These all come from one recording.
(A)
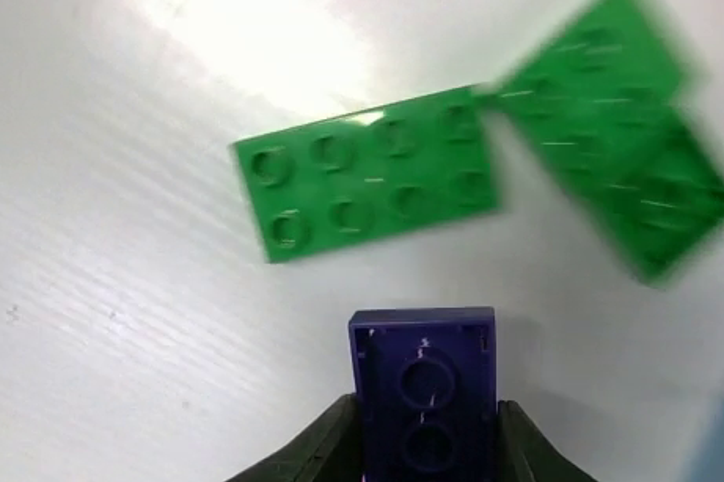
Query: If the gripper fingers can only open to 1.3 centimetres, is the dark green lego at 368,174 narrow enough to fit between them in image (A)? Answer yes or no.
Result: No
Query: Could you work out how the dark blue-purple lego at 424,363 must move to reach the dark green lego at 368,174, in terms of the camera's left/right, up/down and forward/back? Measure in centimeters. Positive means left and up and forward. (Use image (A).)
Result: 1.6, 4.8, 2.5
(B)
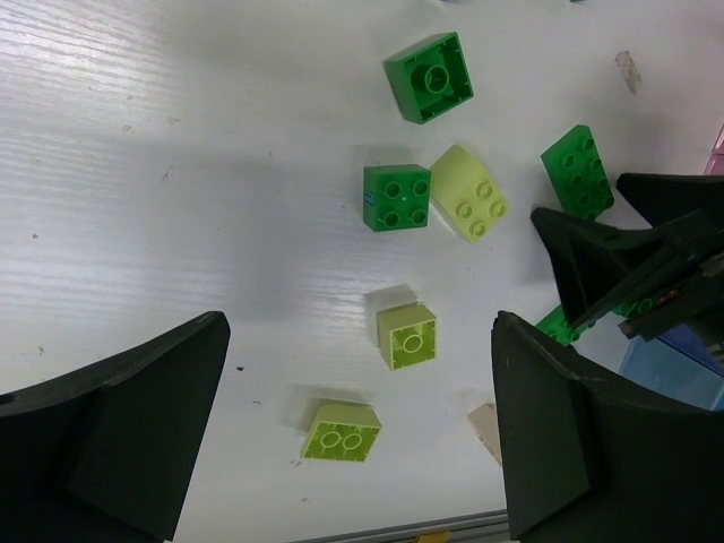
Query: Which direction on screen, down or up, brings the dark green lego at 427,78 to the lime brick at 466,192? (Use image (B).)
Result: down
